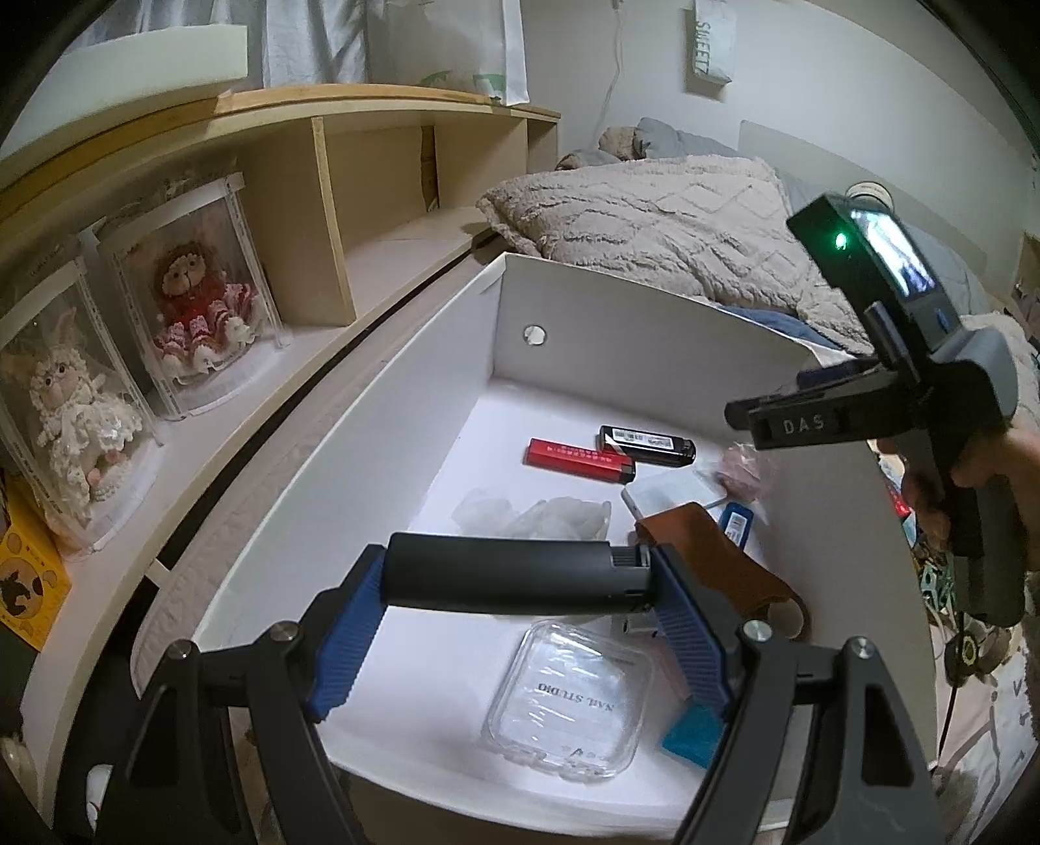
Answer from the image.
Which way does the black lighter need to move relative to the camera to reach the white box at (514,299), farther or closer?
farther
in the photo, does the black lighter have to go down or up to get to the white box at (514,299)?
up
Does the black lighter measure under 0.42 inches across? Return a boolean.
False
